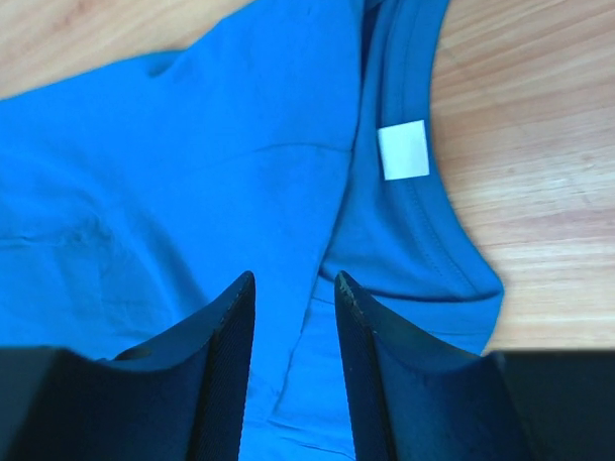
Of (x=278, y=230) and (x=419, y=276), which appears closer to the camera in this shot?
(x=419, y=276)

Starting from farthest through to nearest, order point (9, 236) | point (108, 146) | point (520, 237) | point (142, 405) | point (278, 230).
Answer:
point (9, 236) > point (108, 146) > point (278, 230) > point (520, 237) > point (142, 405)

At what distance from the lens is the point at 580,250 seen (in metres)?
0.177

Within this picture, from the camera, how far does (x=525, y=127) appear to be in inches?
6.75

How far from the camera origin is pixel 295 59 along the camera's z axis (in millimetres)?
193

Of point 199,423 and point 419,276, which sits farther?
point 419,276

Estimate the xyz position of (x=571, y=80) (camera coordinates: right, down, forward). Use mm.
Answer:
(108, -62, 161)

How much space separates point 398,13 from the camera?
173 millimetres

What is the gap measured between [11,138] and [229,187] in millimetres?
201

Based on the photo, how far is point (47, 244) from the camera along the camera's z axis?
316mm

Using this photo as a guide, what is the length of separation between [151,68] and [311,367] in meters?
0.208

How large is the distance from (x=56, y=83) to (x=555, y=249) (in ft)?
1.050

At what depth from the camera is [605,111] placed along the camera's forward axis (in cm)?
16.0

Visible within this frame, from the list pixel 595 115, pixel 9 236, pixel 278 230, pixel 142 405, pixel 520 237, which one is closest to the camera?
pixel 142 405

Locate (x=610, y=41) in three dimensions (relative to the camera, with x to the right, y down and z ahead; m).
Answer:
(0.118, -0.074, 0.153)

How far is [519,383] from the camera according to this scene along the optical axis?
0.103 ft

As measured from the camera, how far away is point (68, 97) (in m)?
0.261

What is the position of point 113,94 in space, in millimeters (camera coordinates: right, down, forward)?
(-124, -87, 245)

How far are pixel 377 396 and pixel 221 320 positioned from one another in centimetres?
4.3

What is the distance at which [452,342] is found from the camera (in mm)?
207

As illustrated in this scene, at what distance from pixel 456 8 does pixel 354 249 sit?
0.402 ft

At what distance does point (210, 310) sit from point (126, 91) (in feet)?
0.644

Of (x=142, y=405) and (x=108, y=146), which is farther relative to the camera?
(x=108, y=146)
